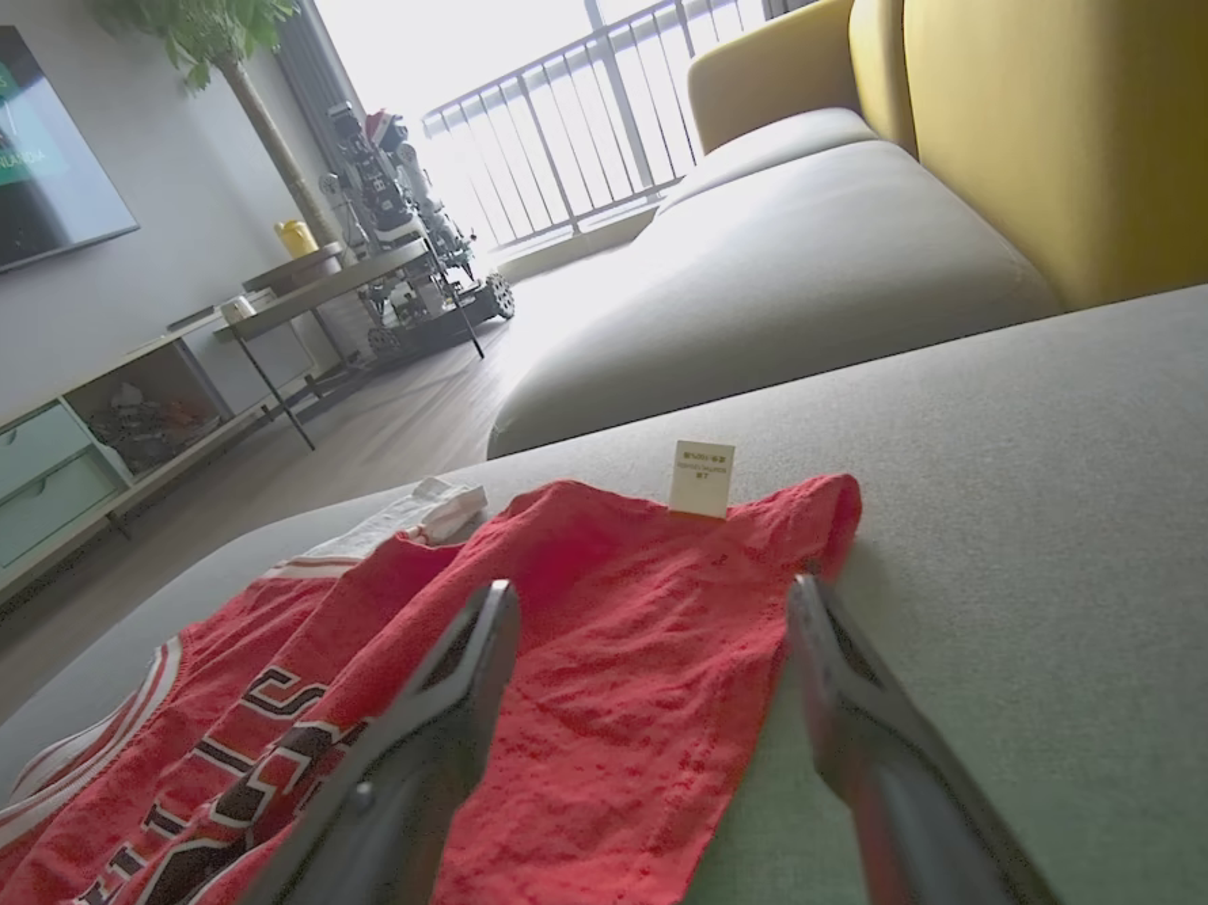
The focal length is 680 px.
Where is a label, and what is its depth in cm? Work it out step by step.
Location: (702, 459)
Edges: (697, 514), (706, 443)
Apparent size = √((706 - 697)² + (514 - 443)²) = 72 px
True size ≈ 3.0 cm
Distance = focal length · true size / apparent size = 680 · 3.0 / 72 = 28.3 cm
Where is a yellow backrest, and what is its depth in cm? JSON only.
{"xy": [1185, 140], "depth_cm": 40.9}
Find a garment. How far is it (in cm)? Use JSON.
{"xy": [154, 866], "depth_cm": 20.8}
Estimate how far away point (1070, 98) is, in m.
0.46
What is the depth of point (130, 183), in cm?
235.0
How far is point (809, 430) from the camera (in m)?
0.34
